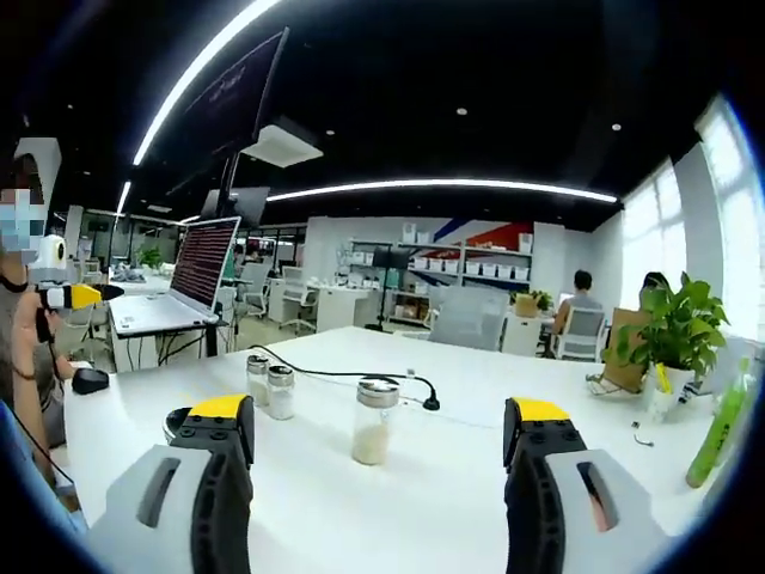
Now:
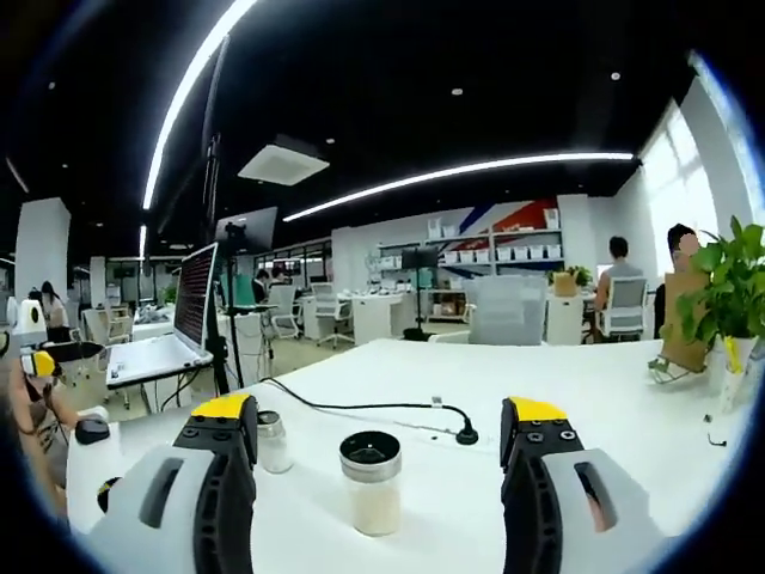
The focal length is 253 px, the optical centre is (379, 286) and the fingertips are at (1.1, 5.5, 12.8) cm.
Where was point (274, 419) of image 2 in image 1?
[287, 371]
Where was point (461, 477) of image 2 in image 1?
[429, 435]
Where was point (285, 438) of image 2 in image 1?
[292, 390]
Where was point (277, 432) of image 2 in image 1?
[289, 383]
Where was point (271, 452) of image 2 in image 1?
[278, 402]
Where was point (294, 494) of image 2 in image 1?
[294, 440]
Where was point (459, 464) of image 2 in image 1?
[426, 425]
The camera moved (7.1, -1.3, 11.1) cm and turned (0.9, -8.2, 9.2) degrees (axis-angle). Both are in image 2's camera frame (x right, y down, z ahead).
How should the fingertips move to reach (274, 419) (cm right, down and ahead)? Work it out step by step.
Match in image 1: (287, 371)
Lens distortion: too large to triangulate
Depth ≈ 28.0 cm
Right of the camera ≈ -13.9 cm
Down from the camera ≈ 17.5 cm
From the fingertips = (right, down, depth) - fingertips = (-13.9, 17.5, 28.0) - (1.1, 5.5, 12.8) = (-15.0, 12.0, 15.2) cm
Between the fingers? no
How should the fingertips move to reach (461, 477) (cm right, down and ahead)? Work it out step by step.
Match in image 1: (429, 435)
Lens distortion: too large to triangulate
Depth ≈ 24.8 cm
Right of the camera ≈ 10.8 cm
Down from the camera ≈ 25.0 cm
From the fingertips = (right, down, depth) - fingertips = (10.8, 25.0, 24.8) - (1.1, 5.5, 12.8) = (9.7, 19.5, 12.0) cm
Between the fingers? no
